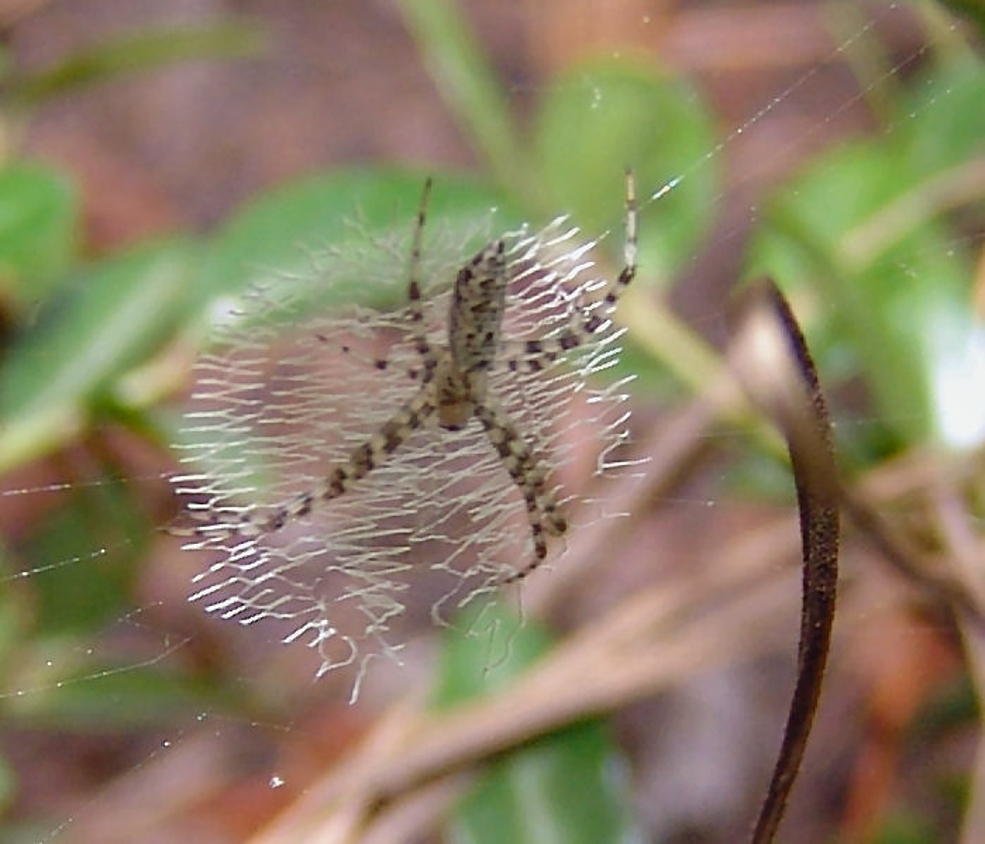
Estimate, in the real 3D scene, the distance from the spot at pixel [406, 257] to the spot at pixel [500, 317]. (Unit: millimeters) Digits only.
9
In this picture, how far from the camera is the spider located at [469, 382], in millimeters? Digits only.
82
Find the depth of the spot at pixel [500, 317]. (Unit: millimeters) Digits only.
81
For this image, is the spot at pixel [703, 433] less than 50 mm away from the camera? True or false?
false
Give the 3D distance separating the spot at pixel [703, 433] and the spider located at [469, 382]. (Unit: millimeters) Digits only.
17
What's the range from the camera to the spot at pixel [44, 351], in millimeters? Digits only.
94
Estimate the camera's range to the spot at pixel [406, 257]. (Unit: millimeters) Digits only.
88
